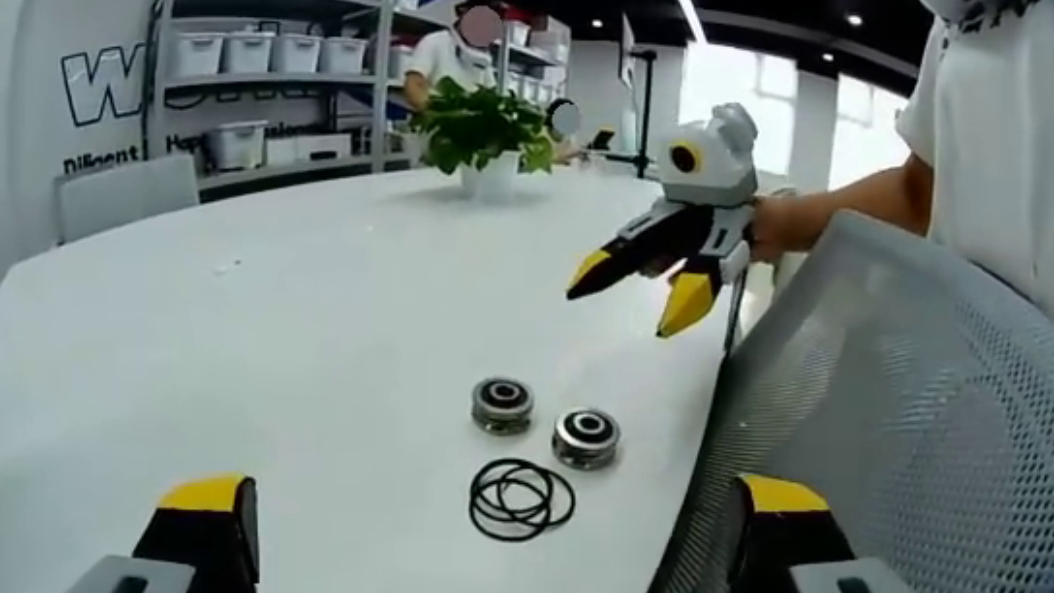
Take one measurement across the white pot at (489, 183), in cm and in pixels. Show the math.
Physical size ≈ 13.0 cm
Edges: (462, 176), (516, 176)
Size in the image = 516 − 462 = 54 px
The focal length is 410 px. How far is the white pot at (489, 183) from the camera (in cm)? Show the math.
Depth = focal length × physical size ÷ size in the image = 410 × 13.0 ÷ 54 = 98.7 cm
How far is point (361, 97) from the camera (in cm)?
254.0
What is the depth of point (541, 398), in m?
0.30
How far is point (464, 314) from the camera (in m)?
0.42
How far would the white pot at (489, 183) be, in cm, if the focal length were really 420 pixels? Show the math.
Depth = focal length × physical size ÷ size in the image = 420 × 13.0 ÷ 54 = 101.1 cm
